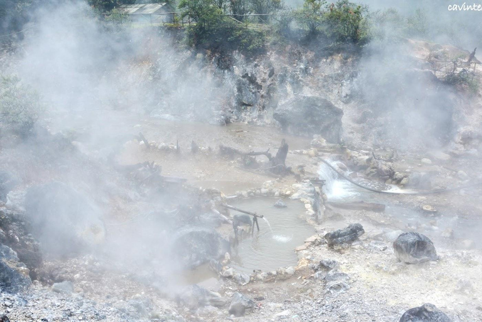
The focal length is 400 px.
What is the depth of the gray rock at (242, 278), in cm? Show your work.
Endpoints: (233, 278), (250, 278)
Actual span: about 31.6 cm
Span in the image = 250 - 233 = 17 px
Depth = focal length * actual span / span in the image = 400 * 31.6 / 17 = 743.5 cm
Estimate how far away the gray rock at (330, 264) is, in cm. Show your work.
Endpoints: (319, 264), (339, 264)
Actual span: about 37.2 cm
Span in the image = 339 - 319 = 20 px
Depth = focal length * actual span / span in the image = 400 * 37.2 / 20 = 744.0 cm
